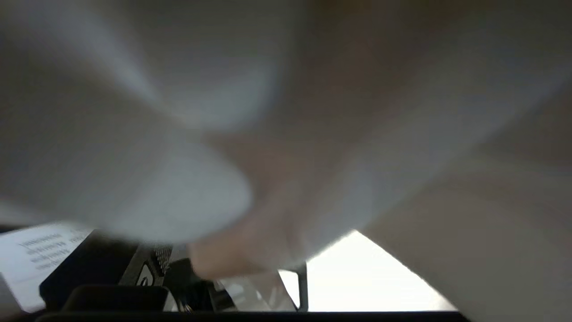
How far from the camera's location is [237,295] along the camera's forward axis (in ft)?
1.39

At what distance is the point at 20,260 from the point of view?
28.4cm
